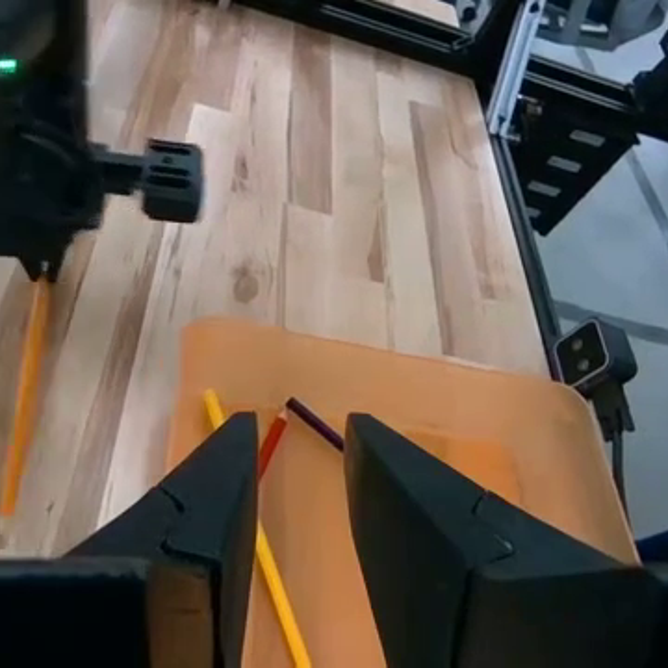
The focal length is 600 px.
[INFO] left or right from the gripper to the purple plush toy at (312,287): not in the image
